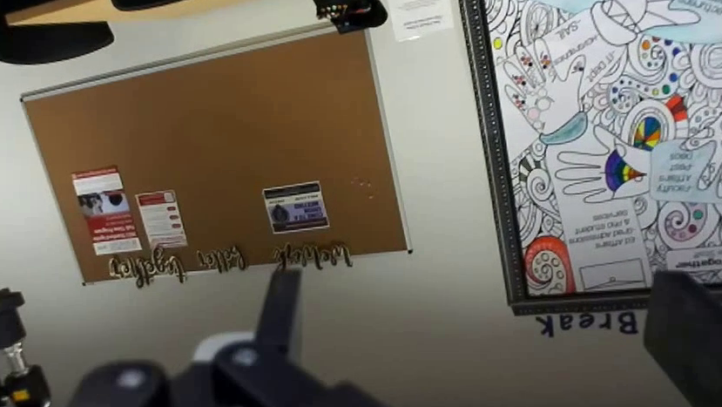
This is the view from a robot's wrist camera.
Is the spot at <243, 287> or the spot at <340, 37> the nearer one? Answer in a sentence.
The spot at <243, 287> and the spot at <340, 37> differ in depth, and the closer of them is the spot at <340, 37>.
What distance is the spot at <223, 209> from the camera at? Answer in a sentence.
The distance from the camera to the spot at <223, 209> is 318 centimetres.
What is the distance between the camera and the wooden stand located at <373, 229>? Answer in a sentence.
This image doesn't seem to have a wooden stand in it.
